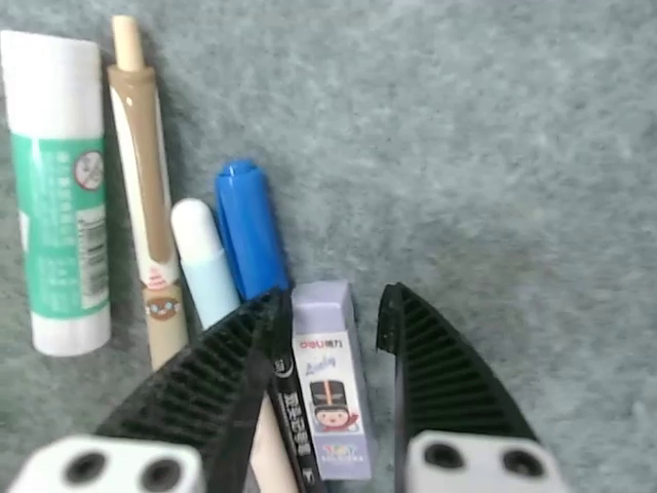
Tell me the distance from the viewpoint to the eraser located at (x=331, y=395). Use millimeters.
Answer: 131 millimeters
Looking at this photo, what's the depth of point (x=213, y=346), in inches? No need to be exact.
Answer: 4 inches
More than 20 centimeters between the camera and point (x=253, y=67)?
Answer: no
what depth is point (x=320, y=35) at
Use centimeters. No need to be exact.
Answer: 11 centimeters
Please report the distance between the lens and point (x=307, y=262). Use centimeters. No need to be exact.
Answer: 13 centimeters
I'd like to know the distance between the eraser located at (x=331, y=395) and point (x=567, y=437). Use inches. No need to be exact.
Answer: 3 inches
